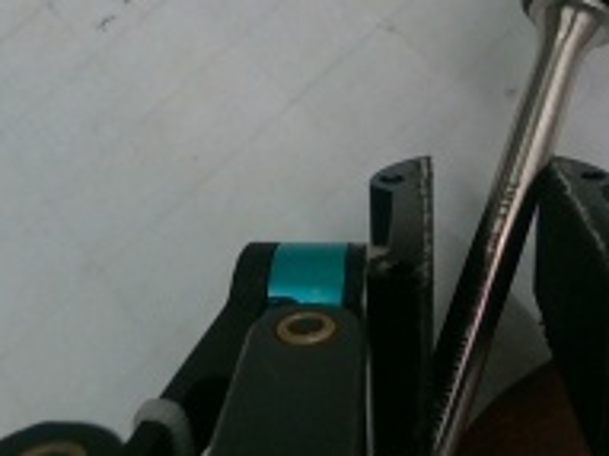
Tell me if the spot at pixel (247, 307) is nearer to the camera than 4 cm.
No
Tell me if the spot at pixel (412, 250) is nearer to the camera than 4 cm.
No
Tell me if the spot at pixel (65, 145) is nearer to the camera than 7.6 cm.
No
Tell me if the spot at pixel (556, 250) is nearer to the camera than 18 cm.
Yes
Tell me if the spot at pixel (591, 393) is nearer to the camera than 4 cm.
No
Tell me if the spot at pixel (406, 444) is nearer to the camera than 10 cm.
Yes
